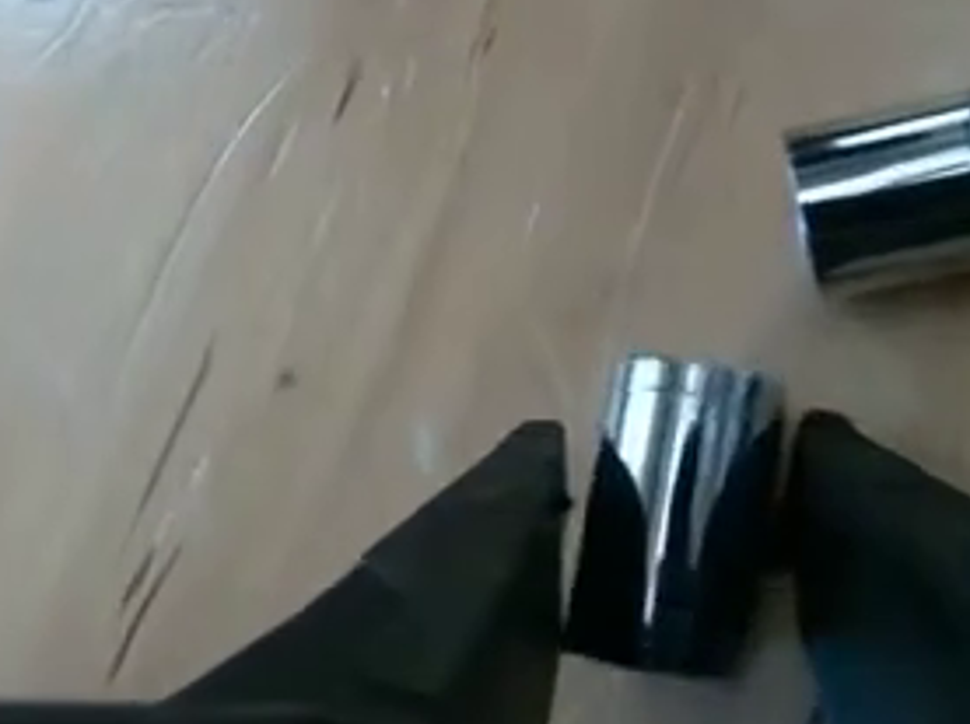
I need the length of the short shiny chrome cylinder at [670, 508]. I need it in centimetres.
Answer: Roughly 2 centimetres at its longest.
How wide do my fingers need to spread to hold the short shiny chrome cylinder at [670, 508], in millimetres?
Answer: About 15 millimetres across.
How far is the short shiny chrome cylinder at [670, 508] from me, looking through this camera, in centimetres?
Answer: Depth: 8 centimetres.
